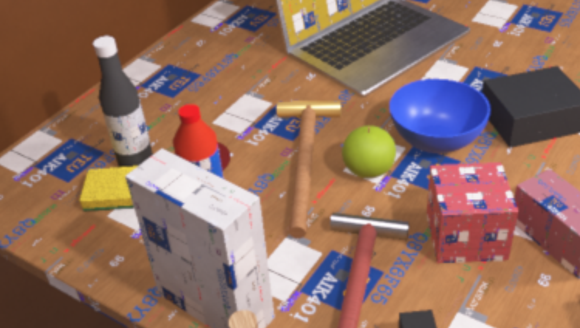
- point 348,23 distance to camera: 147 cm
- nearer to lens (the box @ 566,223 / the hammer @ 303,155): The box
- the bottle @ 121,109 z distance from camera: 109 cm
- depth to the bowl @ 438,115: 122 cm
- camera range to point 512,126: 114 cm
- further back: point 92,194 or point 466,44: Point 466,44
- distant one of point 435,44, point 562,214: Point 435,44
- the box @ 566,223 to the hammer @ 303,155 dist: 41 cm
